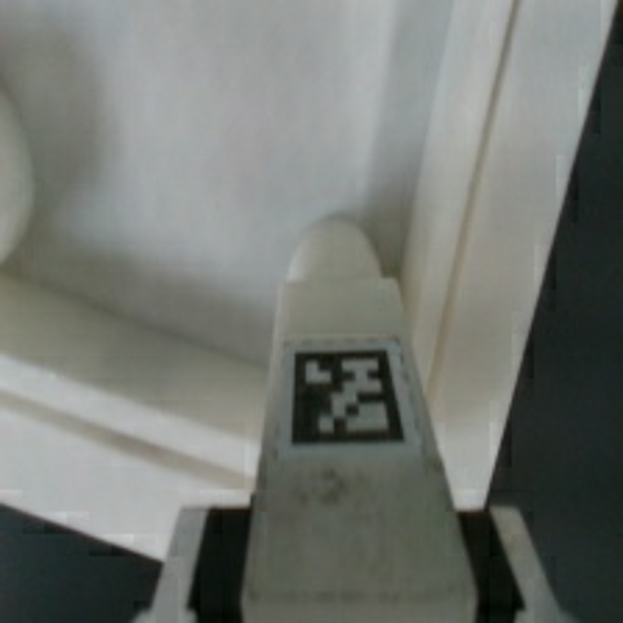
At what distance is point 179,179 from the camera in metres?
0.137

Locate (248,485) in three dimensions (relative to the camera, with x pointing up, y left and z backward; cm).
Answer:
(-3.0, 2.0, -13.1)

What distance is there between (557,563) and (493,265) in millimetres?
94

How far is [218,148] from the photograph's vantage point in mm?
134

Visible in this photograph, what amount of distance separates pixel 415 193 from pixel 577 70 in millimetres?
46

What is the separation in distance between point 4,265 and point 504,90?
15.5cm

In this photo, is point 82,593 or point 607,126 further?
point 82,593

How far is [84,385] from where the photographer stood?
127 mm

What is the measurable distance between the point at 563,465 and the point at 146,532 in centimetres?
14.2

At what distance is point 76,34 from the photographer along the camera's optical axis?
0.129 metres

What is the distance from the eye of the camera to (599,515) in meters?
0.161

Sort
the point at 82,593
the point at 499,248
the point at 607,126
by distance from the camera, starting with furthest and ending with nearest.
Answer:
the point at 82,593
the point at 607,126
the point at 499,248

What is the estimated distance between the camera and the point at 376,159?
5.23 inches

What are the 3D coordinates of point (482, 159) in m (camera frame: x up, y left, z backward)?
(0.020, -0.040, -0.105)

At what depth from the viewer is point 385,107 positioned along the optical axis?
0.129 metres

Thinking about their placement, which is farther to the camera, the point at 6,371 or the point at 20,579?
the point at 20,579

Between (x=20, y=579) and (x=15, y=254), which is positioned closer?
(x=15, y=254)

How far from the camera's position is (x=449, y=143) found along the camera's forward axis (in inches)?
4.25

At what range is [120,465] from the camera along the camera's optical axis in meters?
0.132

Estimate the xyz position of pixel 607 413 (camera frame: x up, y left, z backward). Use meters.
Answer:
(-0.021, -0.100, -0.151)

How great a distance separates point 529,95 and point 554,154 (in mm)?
10

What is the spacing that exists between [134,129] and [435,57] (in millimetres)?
90

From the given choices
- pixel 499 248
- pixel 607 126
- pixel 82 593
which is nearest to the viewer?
pixel 499 248
